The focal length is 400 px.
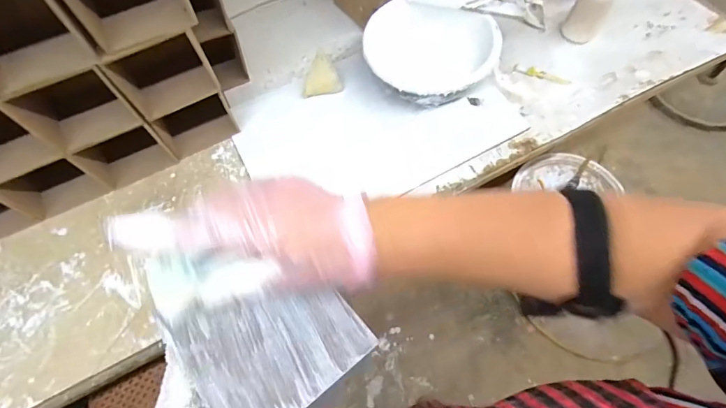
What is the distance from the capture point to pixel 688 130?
1.526 metres

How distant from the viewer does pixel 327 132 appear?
0.702 meters

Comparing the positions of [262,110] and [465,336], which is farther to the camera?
[465,336]

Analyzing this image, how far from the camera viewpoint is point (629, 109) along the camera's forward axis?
1426 millimetres

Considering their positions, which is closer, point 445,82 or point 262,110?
point 445,82

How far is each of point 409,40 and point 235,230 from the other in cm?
55.3

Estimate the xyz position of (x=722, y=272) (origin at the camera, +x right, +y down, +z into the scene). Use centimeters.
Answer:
(17.8, 3.4, 19.7)

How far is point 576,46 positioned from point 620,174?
2.894 feet

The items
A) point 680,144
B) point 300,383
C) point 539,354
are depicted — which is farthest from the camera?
point 680,144

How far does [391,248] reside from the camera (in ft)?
0.823

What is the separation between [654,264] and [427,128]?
493mm

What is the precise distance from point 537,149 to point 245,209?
557mm

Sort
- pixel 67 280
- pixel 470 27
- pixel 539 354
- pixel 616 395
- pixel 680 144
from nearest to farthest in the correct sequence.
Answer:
pixel 616 395
pixel 67 280
pixel 470 27
pixel 539 354
pixel 680 144

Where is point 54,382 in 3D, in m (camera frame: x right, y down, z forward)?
(-0.414, 0.239, 0.532)

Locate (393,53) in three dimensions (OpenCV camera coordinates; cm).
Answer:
(5.0, -25.0, 66.0)

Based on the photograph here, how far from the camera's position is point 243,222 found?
0.745ft

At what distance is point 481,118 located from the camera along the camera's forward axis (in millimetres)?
677

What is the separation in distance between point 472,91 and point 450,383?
2.788 feet

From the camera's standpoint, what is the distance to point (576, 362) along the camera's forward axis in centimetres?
111.3

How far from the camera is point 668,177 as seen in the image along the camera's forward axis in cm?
143.4

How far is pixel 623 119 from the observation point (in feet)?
4.702

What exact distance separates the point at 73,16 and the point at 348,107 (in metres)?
0.403

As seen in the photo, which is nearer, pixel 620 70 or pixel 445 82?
pixel 445 82
